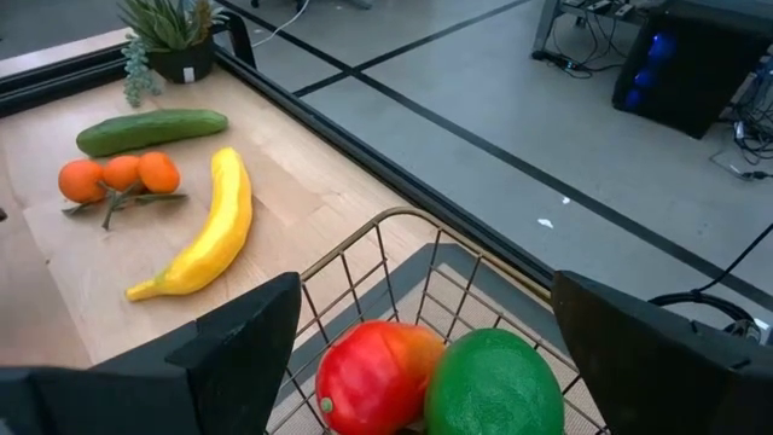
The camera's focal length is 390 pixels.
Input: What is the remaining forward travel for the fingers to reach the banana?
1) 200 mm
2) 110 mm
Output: 1) 200 mm
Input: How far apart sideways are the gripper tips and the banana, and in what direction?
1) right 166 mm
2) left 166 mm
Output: 2) left 166 mm
